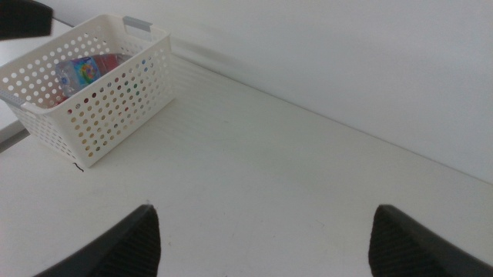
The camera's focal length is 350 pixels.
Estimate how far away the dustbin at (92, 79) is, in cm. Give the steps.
Physical size: about 28.3 cm
Edges: (28, 130), (158, 27)
Size in pixels = sqrt((158 - 28)^2 + (130 - 27)^2) = 166 px
Depth = focal length * physical size / size in pixels = 350 * 28.3 / 166 = 59.7 cm
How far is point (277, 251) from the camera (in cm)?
47.1
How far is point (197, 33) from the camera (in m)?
0.744
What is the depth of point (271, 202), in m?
0.529
